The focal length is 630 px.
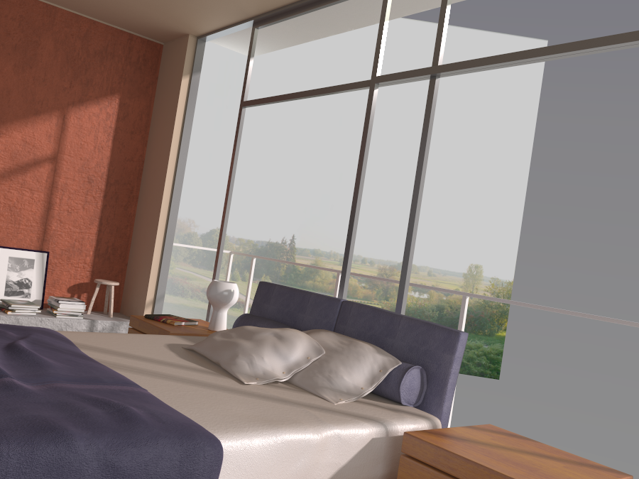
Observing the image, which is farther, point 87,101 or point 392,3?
point 87,101

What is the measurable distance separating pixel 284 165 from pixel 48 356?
68.3 ft

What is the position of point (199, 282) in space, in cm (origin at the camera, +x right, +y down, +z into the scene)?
(-438, 159, 2310)

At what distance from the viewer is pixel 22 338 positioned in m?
2.91

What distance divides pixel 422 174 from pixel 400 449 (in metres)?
1.80

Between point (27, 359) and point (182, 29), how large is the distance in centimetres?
446

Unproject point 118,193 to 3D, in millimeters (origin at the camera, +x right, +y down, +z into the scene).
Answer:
(-2071, -477, 6514)

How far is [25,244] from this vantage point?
5987 millimetres

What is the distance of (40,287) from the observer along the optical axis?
6.03 m

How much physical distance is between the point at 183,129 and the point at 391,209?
17.4 meters

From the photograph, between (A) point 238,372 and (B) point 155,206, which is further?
(B) point 155,206

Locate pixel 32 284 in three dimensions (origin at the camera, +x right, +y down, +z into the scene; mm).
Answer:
(-2721, 424, 5987)

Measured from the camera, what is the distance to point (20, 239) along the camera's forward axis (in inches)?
234

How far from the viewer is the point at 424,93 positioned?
23.3 meters

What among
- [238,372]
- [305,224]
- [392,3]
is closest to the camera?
[238,372]

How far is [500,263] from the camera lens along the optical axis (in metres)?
23.1

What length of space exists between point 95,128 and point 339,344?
4295mm

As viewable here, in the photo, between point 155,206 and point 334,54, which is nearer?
point 155,206

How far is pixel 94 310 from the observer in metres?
6.45

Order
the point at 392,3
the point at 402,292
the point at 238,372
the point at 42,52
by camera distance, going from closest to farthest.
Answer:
the point at 238,372 < the point at 402,292 < the point at 392,3 < the point at 42,52

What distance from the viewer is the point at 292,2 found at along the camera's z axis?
5046 mm

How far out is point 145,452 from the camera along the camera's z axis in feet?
5.98

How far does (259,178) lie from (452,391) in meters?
20.7
